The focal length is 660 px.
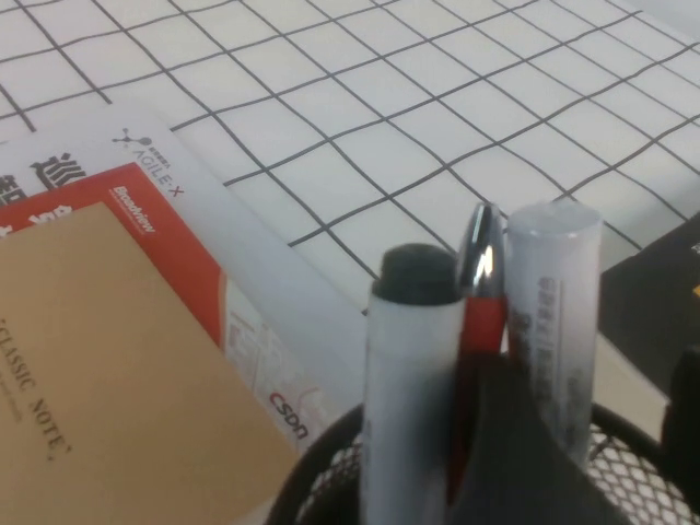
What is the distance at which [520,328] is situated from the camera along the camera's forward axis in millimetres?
109

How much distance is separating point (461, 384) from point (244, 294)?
0.152 metres

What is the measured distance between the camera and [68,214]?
0.815 ft

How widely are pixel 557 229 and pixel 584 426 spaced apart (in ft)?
0.112

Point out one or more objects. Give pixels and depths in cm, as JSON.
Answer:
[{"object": "grey-white marker", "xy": [552, 312], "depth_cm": 10.5}, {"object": "dark cap", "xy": [418, 276], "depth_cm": 11.1}]

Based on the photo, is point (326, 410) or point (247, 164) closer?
point (326, 410)

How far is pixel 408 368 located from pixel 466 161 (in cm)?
24.3

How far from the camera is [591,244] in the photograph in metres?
0.103

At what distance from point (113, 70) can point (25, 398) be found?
0.722ft

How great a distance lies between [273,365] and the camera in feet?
0.731

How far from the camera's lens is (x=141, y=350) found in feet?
0.684

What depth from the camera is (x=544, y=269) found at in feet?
0.340

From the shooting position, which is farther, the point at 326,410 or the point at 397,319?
the point at 326,410

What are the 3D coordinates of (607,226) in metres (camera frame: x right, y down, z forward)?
(0.125, -0.020, 0.314)

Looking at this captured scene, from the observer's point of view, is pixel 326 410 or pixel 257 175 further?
pixel 257 175

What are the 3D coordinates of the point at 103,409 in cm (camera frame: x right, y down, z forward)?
(-6.9, 4.1, 19.3)

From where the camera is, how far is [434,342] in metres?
0.110

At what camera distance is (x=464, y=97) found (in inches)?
14.88
